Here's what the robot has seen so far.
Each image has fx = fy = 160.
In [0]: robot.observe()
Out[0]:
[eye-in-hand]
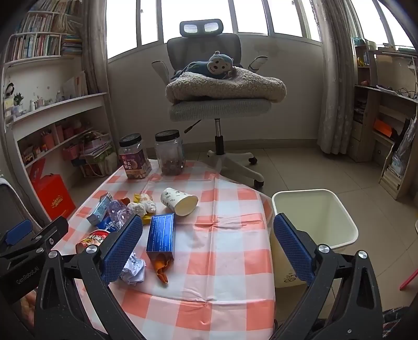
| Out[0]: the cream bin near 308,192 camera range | 439 mm |
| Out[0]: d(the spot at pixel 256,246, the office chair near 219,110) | 524 mm |
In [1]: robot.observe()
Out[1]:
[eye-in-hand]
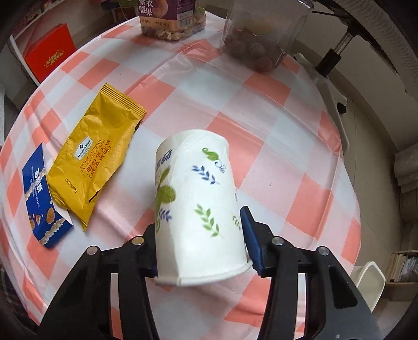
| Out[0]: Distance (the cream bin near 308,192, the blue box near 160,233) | 441 mm |
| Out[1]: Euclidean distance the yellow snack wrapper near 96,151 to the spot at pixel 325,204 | 247 mm |
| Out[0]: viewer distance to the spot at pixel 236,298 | 210 mm |
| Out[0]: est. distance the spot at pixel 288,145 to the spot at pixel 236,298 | 1505 mm |
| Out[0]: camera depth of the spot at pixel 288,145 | 1437 mm |
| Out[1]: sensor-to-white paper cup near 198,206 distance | 72 mm |
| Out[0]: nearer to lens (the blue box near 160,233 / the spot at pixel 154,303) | the spot at pixel 154,303 |
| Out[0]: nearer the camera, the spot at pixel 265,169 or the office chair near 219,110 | the office chair near 219,110 |
